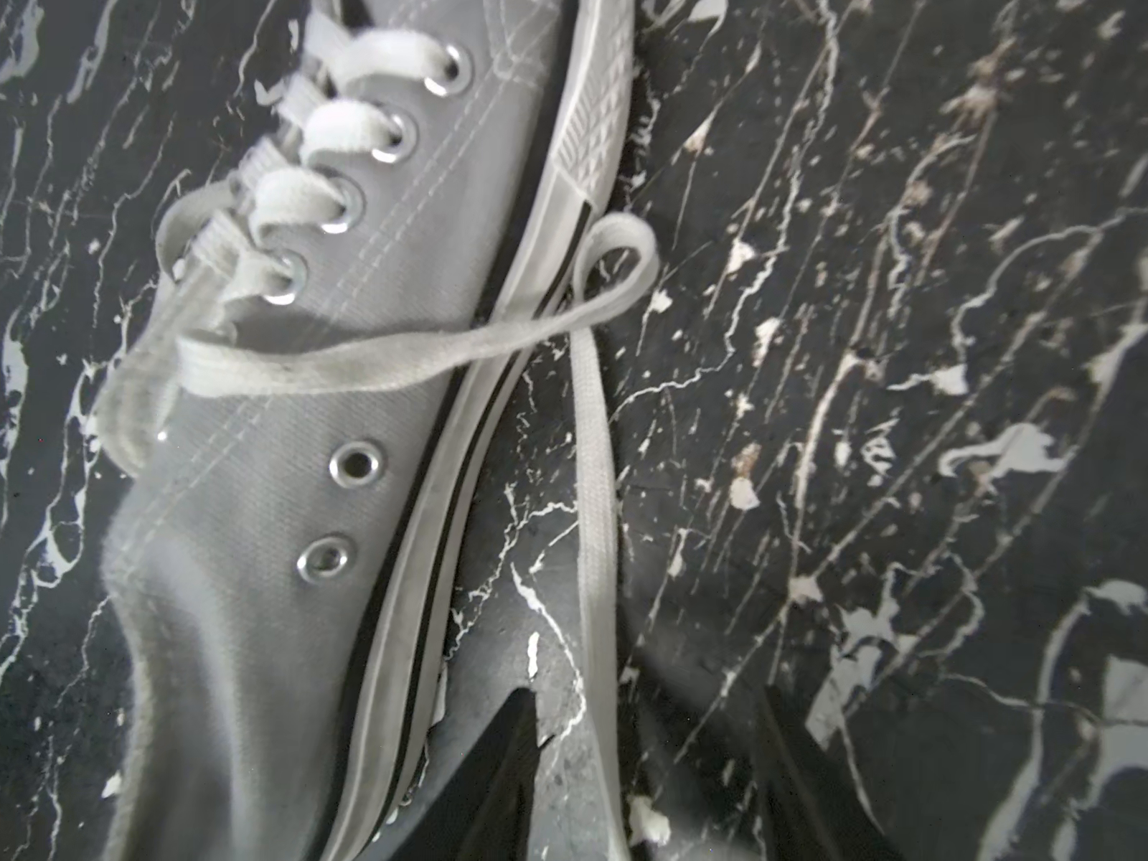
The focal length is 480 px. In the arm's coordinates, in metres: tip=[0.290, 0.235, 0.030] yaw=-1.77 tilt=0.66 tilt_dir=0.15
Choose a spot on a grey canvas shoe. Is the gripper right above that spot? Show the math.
Grey canvas shoe: at (295, 422)
Spot straight below the gripper: (689, 683)
Error right in the image: about -0.061 m
Error up in the image: about 0.051 m
Image right, in the arm's axes = (cos(yaw), sin(yaw)) = (cos(-1.77), sin(-1.77)) = (-0.198, -0.980)
Image up, in the arm's axes = (-sin(yaw), cos(yaw)) = (0.980, -0.198)
Move = error right * image right + error up * image up = -0.061 * (-0.198, -0.980) + 0.051 * (0.980, -0.198) = (0.062, 0.050) m
New position = tip + move = (0.290, 0.235) + (0.062, 0.050) = (0.352, 0.285) m
Distance to move = sqrt(0.062^2 + 0.050^2) = 0.080 m
Lined up (within 0.02 m)? 0.080 >= 0.02, so no
